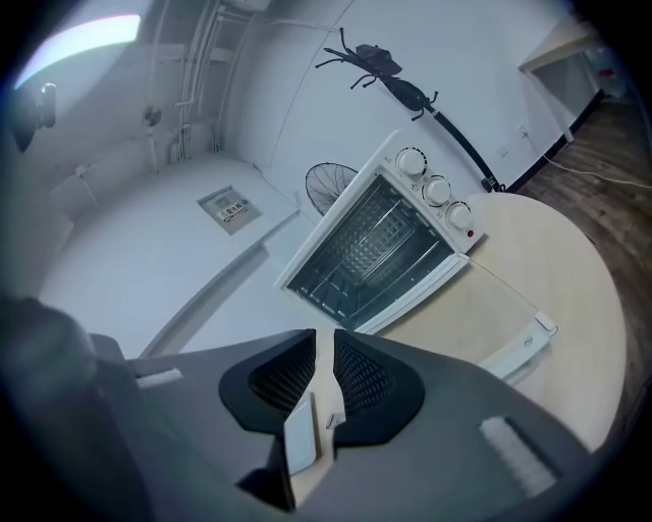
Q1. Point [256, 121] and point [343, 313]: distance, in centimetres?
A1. 210.9 centimetres

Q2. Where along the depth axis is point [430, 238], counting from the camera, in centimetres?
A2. 32.7 centimetres

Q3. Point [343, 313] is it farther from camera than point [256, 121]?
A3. Nope

